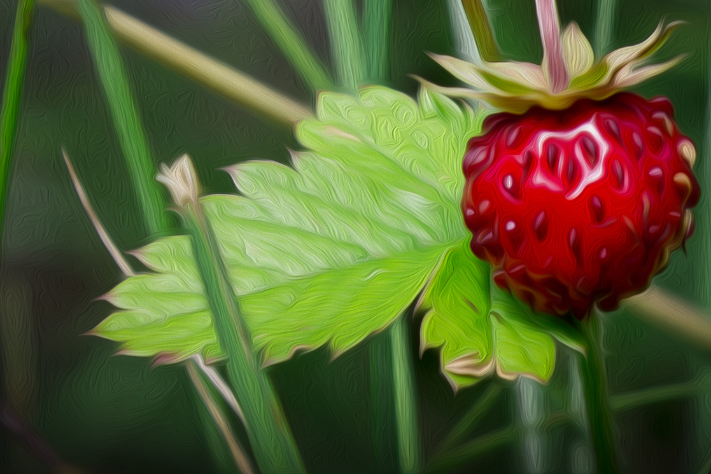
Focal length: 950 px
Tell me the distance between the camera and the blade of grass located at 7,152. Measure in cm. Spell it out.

six centimetres

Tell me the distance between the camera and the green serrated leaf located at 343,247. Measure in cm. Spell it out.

five centimetres

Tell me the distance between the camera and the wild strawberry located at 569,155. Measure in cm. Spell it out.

five centimetres

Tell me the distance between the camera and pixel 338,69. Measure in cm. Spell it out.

seven centimetres

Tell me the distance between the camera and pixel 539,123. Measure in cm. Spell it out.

five centimetres

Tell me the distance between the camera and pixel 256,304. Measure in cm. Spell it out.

five centimetres

